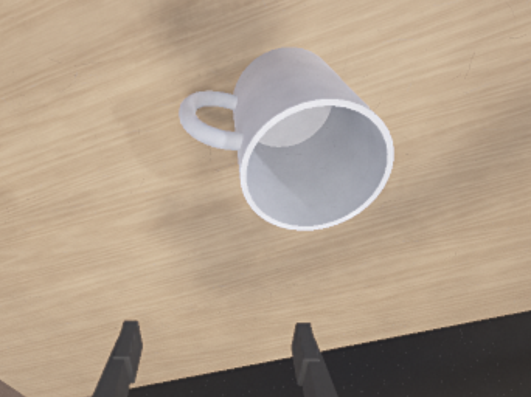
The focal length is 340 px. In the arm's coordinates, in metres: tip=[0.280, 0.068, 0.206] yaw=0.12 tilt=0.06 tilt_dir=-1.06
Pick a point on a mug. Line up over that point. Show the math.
Mug: pixel (305, 148)
Where the gripper would land: (216, 141)
Error right in the image ≈ 0.071 m
Error up in the image ≈ 0.003 m
Image right, in the arm's axes = (cos(yaw), sin(yaw)) = (cos(0.12), sin(0.12)) = (0.993, 0.120)
Image up, in the arm's axes = (-sin(yaw), cos(yaw)) = (-0.120, 0.993)
Move = error right × image right + error up × image up = 0.071 × (0.993, 0.120) + 0.003 × (-0.120, 0.993) = (0.070, 0.011) m
New position = tip + move = (0.280, 0.068) + (0.070, 0.011) = (0.350, 0.079) m
Length of the move = √(0.070² + 0.011²) = 0.071 m
Lined up before moving (within 0.02 m)? 0.071 ≥ 0.02, so no
